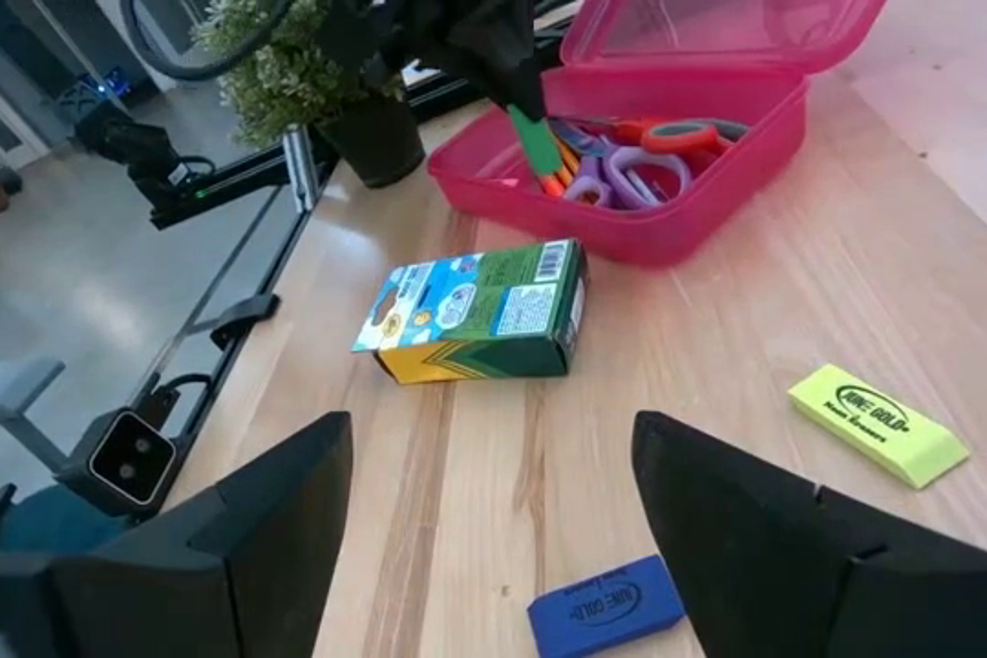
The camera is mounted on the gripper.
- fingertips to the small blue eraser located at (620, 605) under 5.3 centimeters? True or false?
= false
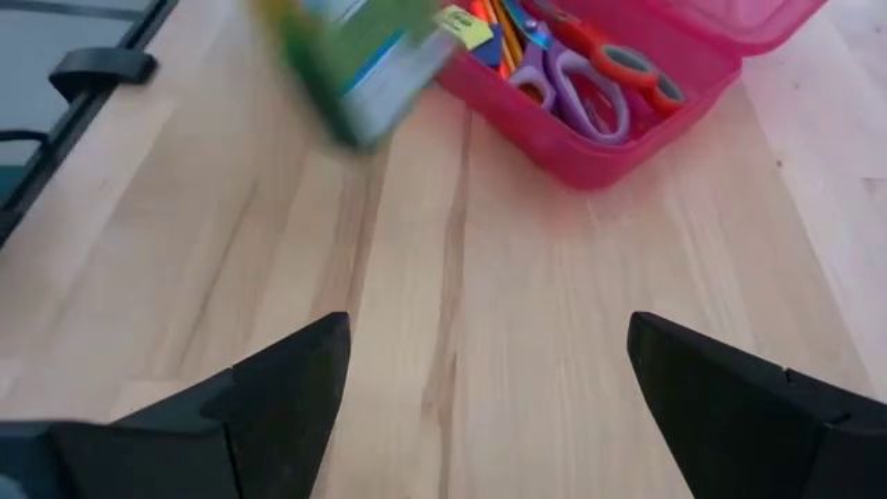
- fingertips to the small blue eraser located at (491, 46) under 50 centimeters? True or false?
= true
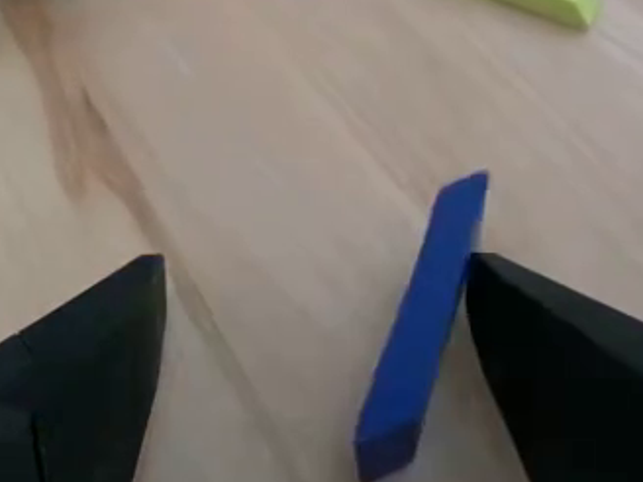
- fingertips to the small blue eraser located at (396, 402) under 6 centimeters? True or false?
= true
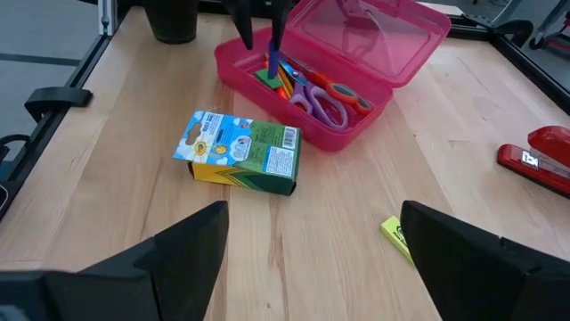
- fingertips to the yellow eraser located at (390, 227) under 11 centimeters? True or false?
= false
